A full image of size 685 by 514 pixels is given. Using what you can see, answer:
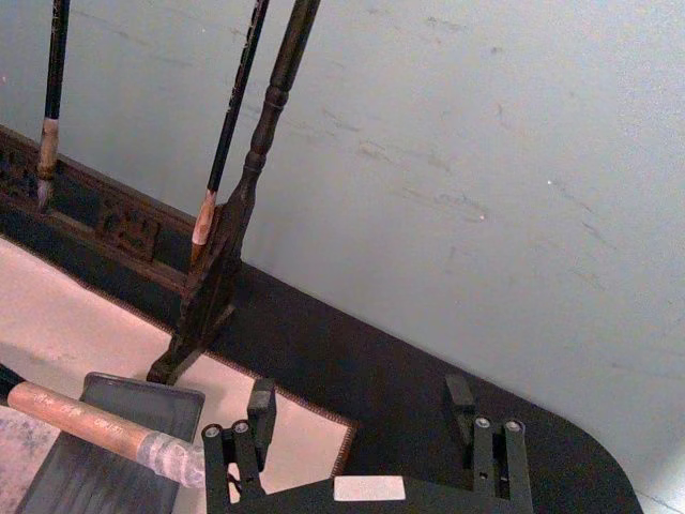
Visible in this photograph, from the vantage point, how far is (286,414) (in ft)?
1.01

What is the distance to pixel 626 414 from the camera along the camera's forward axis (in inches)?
16.79

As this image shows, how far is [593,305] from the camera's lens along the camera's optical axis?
39.9cm

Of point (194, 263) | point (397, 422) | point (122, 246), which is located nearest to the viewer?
point (194, 263)

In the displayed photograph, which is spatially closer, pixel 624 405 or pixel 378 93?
pixel 378 93

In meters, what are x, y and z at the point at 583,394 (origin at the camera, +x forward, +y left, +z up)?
(0.432, -0.252, -0.142)

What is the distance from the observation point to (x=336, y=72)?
1.280 ft

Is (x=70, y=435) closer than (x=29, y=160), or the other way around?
(x=70, y=435)

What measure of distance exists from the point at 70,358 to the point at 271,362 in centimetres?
14.6

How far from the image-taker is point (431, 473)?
312mm

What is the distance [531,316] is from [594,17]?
26.3 cm

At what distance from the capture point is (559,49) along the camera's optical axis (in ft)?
1.10

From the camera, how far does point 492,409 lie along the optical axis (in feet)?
1.31

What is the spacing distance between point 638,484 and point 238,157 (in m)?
0.55

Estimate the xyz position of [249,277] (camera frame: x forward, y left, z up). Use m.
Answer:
(0.455, 0.097, -0.022)

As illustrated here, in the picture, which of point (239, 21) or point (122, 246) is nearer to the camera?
point (122, 246)

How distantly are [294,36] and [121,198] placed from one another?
0.542ft

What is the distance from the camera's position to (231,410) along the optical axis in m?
0.29

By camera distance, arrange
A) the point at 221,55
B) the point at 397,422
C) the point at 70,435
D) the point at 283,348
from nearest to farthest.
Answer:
1. the point at 70,435
2. the point at 397,422
3. the point at 283,348
4. the point at 221,55

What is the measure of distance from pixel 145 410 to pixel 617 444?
0.47 meters

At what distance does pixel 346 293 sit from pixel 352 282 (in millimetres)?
17

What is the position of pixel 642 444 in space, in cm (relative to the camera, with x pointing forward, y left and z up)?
(43.3, -31.4, -19.5)

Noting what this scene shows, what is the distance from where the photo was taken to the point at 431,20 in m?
0.35
